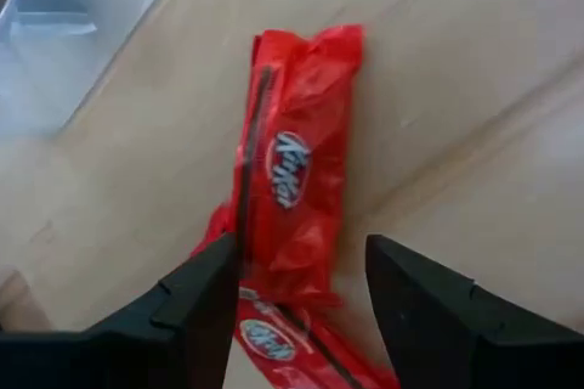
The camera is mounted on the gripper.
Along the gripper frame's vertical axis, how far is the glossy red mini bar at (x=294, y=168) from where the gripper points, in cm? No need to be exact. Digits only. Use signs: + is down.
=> -2
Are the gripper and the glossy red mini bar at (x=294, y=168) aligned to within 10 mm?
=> no
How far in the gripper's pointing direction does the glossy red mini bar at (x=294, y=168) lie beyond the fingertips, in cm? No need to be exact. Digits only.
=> 1
